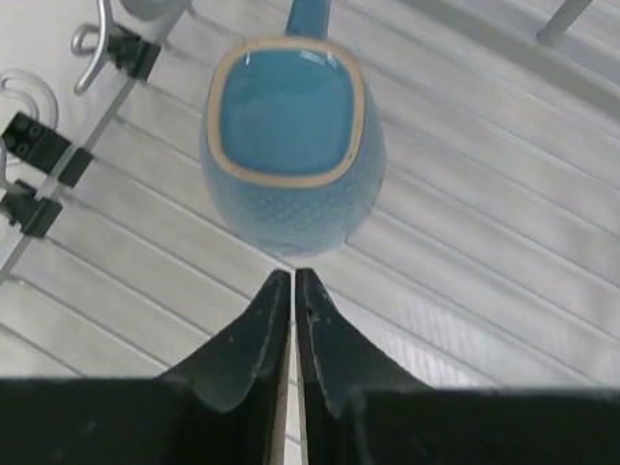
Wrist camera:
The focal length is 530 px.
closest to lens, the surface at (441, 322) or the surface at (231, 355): the surface at (231, 355)
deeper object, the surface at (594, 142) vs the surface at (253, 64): the surface at (594, 142)
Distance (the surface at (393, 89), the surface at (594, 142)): 0.122 m
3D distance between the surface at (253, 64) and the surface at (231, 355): 0.098 m
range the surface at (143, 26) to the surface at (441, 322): 0.245 m
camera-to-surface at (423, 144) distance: 0.308 m
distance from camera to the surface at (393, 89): 0.312 m
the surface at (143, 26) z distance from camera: 0.312 m
